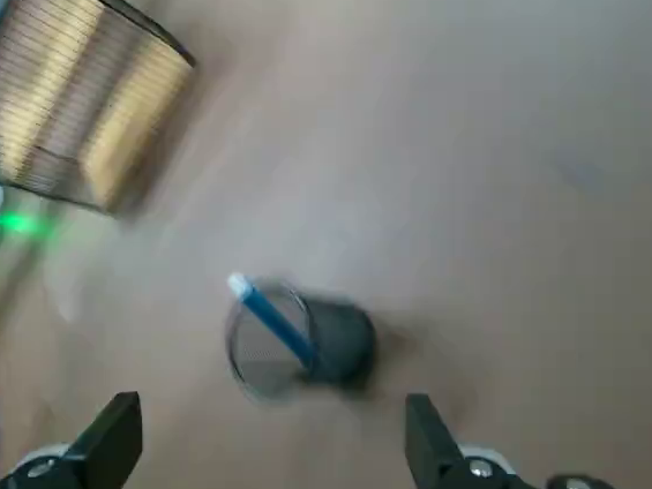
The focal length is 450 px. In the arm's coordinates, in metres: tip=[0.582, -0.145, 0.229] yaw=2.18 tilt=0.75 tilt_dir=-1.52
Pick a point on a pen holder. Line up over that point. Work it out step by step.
Pen holder: pixel (322, 343)
Spot straight below the gripper: (480, 374)
Gap right in the picture ≈ -0.103 m
Gap up in the picture ≈ 0.024 m
Picture right, in the arm's axes = (cos(yaw), sin(yaw)) = (cos(2.18), sin(2.18)) = (-0.572, 0.820)
Picture up, in the arm's axes = (-sin(yaw), cos(yaw)) = (-0.820, -0.572)
Move = gap right * picture right + gap up * picture up = -0.103 * (-0.572, 0.820) + 0.024 * (-0.820, -0.572) = (0.039, -0.098) m
New position = tip + move = (0.582, -0.145) + (0.039, -0.098) = (0.621, -0.243) m
Length of the move = sqrt(0.039^2 + (-0.098)^2) = 0.105 m
Already lined up (within 0.02 m)? 0.105 >= 0.02, so no
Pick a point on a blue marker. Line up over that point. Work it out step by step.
Blue marker: pixel (277, 320)
Spot straight below the gripper: (480, 374)
Gap right in the picture ≈ -0.113 m
Gap up in the picture ≈ 0.040 m
Picture right, in the arm's axes = (cos(yaw), sin(yaw)) = (cos(2.18), sin(2.18)) = (-0.572, 0.820)
Picture up, in the arm's axes = (-sin(yaw), cos(yaw)) = (-0.820, -0.572)
Move = gap right * picture right + gap up * picture up = -0.113 * (-0.572, 0.820) + 0.040 * (-0.820, -0.572) = (0.032, -0.116) m
New position = tip + move = (0.582, -0.145) + (0.032, -0.116) = (0.614, -0.261) m
Length of the move = sqrt(0.032^2 + (-0.116)^2) = 0.120 m
Already lined up (within 0.02 m)? 0.120 >= 0.02, so no
